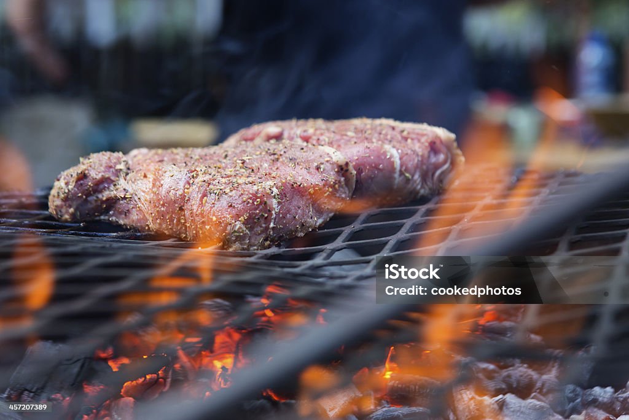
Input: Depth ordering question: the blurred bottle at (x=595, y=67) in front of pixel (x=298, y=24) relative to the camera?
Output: no
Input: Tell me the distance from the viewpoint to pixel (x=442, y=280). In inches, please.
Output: 24.0 inches
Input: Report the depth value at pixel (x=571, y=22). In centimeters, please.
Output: 216.2 centimeters
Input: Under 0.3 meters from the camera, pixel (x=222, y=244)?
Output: no
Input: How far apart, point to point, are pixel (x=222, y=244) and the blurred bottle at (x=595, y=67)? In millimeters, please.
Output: 1773 millimeters
